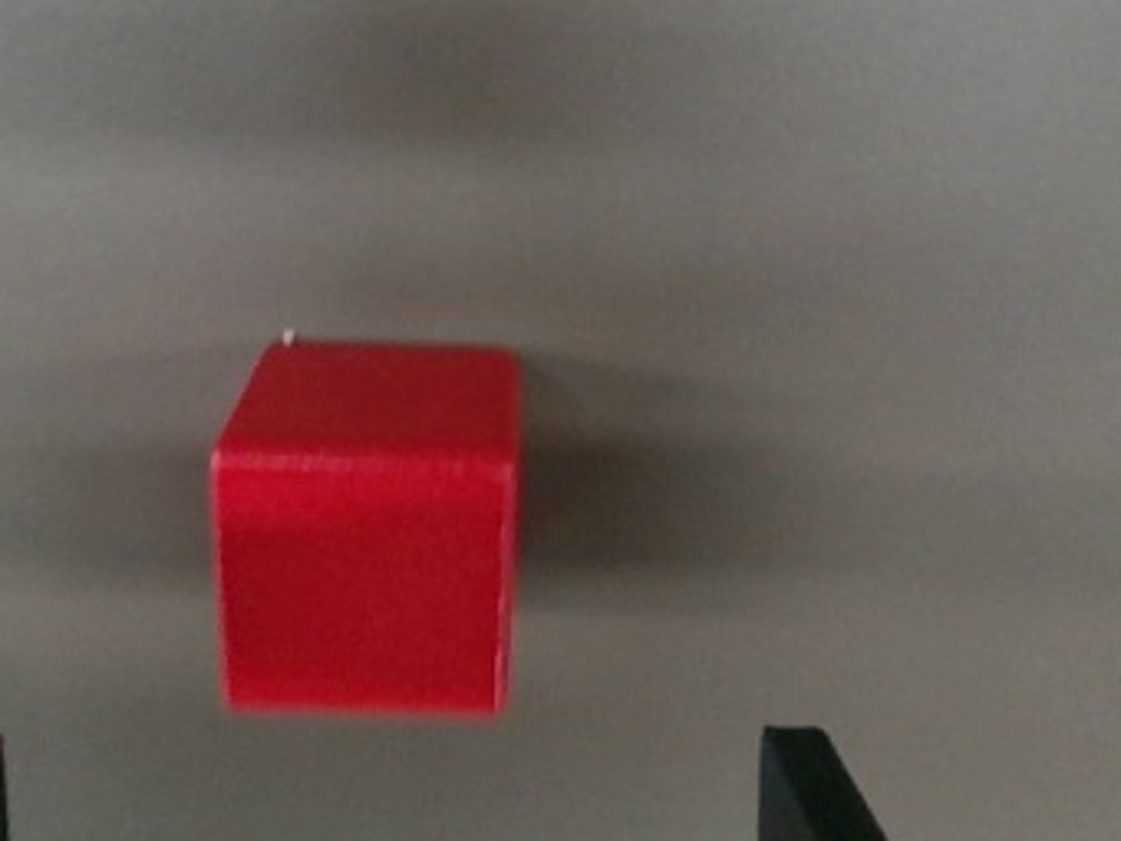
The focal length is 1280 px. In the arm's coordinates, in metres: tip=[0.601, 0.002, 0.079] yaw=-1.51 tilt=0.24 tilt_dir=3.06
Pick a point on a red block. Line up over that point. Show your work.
Red block: at (361, 526)
Going straight down, the gripper lands at: (409, 578)
Offset right in the image ≈ -0.007 m
Offset up in the image ≈ 0.010 m
Image right, in the arm's axes = (cos(yaw), sin(yaw)) = (cos(-1.51), sin(-1.51)) = (0.061, -0.998)
Image up, in the arm's axes = (-sin(yaw), cos(yaw)) = (0.998, 0.061)
Move = offset right × image right + offset up × image up = -0.007 × (0.061, -0.998) + 0.010 × (0.998, 0.061) = (0.010, 0.008) m
Target = tip + move = (0.601, 0.002) + (0.010, 0.008) = (0.611, 0.010) m
Length of the move = √(0.010² + 0.008²) = 0.013 m
Lined up before the move (within 0.02 m)? 0.013 < 0.02, so yes
